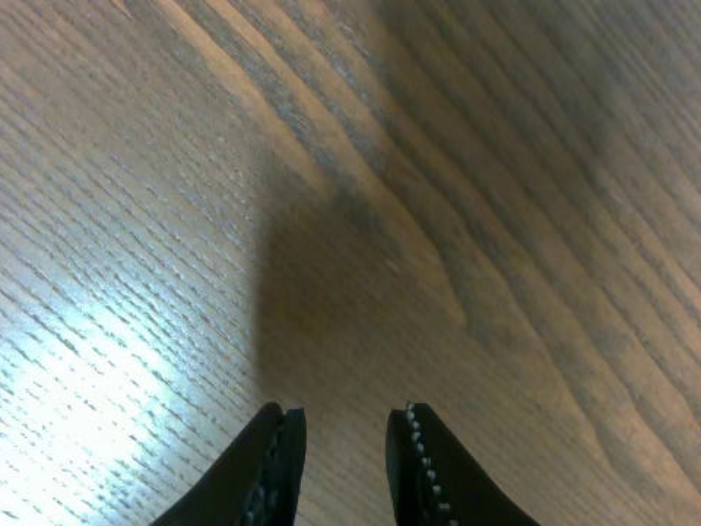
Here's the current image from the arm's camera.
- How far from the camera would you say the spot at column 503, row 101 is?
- 15.2 centimeters
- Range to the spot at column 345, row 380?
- 14.9 centimeters
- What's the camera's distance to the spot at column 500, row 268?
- 15.6 centimeters
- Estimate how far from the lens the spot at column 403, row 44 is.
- 14.4 centimeters
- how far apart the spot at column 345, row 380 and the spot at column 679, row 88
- 15.2 centimeters
